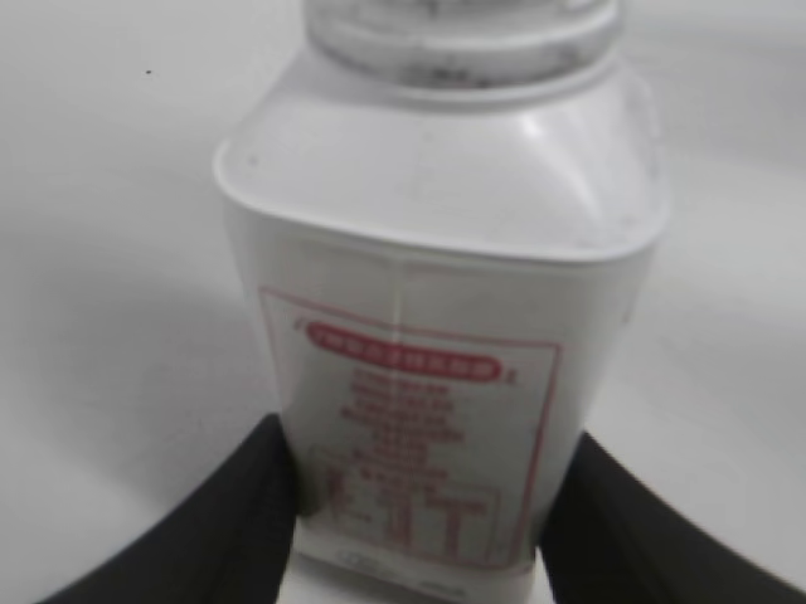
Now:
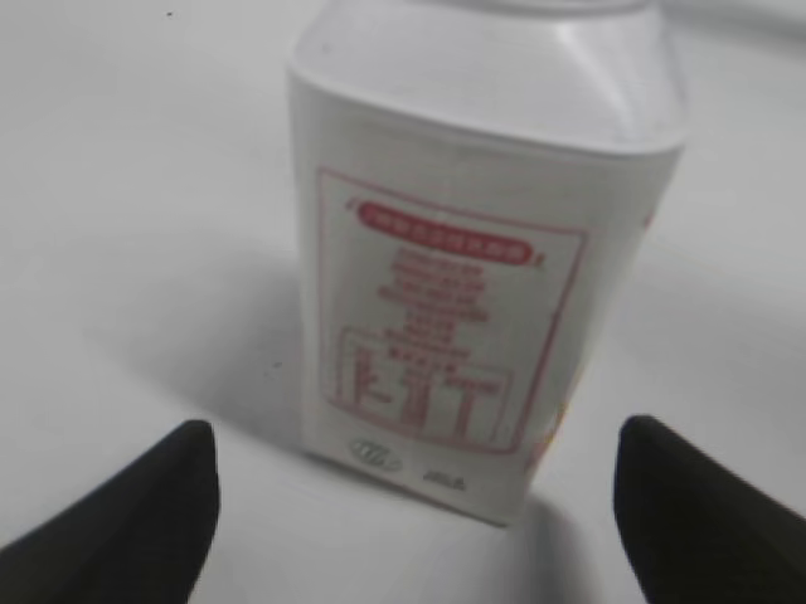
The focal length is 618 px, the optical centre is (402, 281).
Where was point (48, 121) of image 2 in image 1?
[31, 181]
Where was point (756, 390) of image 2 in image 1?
[790, 397]
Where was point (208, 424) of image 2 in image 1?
on the gripper
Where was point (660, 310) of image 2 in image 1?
[679, 318]
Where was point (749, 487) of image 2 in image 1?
on the gripper
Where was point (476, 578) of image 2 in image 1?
out of view
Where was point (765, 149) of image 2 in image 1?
[772, 133]
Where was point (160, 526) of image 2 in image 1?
on the gripper
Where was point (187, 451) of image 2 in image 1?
on the gripper
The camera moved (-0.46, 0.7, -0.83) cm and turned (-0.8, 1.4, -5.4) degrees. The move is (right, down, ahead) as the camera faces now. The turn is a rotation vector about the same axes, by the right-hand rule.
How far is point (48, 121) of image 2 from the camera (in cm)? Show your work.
Match in image 1: (31, 181)
Lens distortion: small
With the camera's turn undone = (31, 181) rotated by (0.8, -1.4, 5.4) degrees = (21, 135)
Parallax in x = 21 - 48 = -27 px
Pixels from centre = 21 - 402 = -381 px
Depth = (focal length * move right - pixels from centre * move ahead) / parallax = (618 * (-0.46) - (-381) * (-0.83)) / (-27) = (-284.28 - 316.23) / (-27) = -600.51 / (-27) = 22.2 cm
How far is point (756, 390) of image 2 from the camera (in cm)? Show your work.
Match in image 1: (790, 397)
Lens distortion: small
With the camera's turn undone = (790, 397) rotated by (0.8, -1.4, 5.4) degrees = (756, 421)
Parallax in y = 421 - 390 = 31 px
Pixels from centre = 421 - 281 = 140 px
Depth = (focal length * move down - pixels from centre * move ahead) / parallax = (618 * 0.7 - 140 * (-0.83)) / 31 = (432.6 - (-116.2)) / 31 = 548.8 / 31 = 17.7 cm
